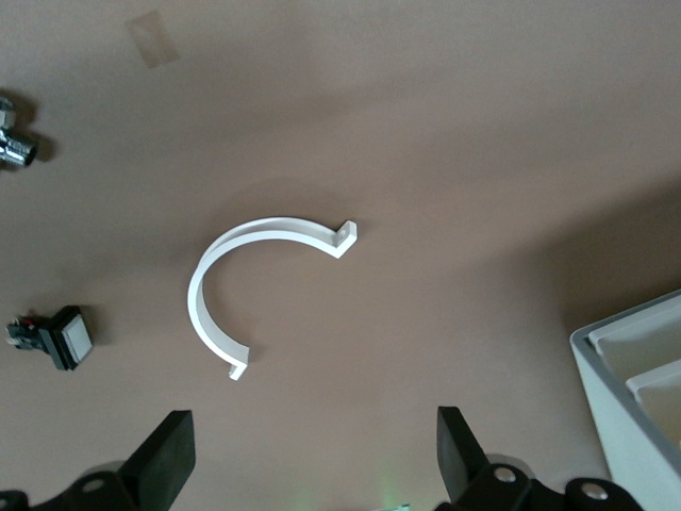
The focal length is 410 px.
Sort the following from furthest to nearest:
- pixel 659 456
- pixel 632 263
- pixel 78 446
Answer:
pixel 78 446, pixel 632 263, pixel 659 456

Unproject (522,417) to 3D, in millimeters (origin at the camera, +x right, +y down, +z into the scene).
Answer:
(229, 201, 523)

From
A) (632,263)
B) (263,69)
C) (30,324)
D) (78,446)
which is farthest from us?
(78,446)

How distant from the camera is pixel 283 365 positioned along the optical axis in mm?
440

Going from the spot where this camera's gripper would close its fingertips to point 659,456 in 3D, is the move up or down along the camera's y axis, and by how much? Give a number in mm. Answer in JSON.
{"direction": "down", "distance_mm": 99}

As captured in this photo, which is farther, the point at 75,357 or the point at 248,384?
the point at 248,384

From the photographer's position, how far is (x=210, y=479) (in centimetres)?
53.6

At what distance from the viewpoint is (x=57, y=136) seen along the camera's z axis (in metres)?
0.301

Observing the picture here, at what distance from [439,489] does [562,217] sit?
1.435 ft

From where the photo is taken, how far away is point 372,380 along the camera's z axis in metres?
0.463

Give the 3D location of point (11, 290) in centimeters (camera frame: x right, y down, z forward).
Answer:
(-29.7, 2.7, 36.5)

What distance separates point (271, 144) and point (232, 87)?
1.89 inches

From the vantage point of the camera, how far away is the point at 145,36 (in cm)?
27.3

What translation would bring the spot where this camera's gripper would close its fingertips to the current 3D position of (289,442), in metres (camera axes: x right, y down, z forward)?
(-0.056, 0.163, 0.345)

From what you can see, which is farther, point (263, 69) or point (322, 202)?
point (322, 202)

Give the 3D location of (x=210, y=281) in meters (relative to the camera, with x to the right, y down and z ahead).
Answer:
(-0.122, 0.020, 0.377)

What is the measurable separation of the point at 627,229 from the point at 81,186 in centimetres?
47.8

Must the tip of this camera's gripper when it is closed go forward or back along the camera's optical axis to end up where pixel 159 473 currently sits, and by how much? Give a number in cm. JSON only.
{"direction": "back", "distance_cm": 4.2}

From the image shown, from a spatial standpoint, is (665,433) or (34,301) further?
(34,301)

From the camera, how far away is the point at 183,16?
0.882 ft

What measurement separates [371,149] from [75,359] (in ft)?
1.060

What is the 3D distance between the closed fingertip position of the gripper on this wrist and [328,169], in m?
0.215

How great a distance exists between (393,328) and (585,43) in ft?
0.951

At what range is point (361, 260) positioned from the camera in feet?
1.244

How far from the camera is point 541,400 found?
0.508 metres

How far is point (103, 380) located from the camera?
430 millimetres

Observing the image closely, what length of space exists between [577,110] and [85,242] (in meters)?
0.416
